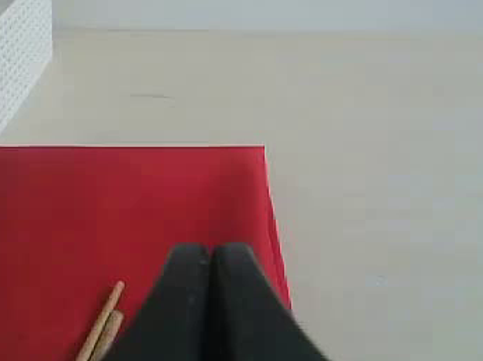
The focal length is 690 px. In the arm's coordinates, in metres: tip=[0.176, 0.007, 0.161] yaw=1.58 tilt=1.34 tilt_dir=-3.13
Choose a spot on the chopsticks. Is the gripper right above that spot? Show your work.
Chopsticks: pixel (94, 333)
Where the gripper would land: below the picture
Gap right in the picture ~ -0.057 m
Gap up in the picture ~ 0.147 m
Picture right, in the arm's axes = (cos(yaw), sin(yaw)) = (cos(1.58), sin(1.58)) = (-0.009, 1.000)
Picture up, in the arm's axes = (-sin(yaw), cos(yaw)) = (-1.000, -0.009)
Move = gap right * picture right + gap up * picture up = -0.057 * (-0.009, 1.000) + 0.147 * (-1.000, -0.009) = (-0.146, -0.058) m
Target = tip + move = (0.176, 0.007) + (-0.146, -0.058) = (0.030, -0.051) m
Length of the move = sqrt((-0.146)**2 + (-0.058)**2) = 0.157 m
Lined up (within 0.02 m)? 0.157 >= 0.02, so no
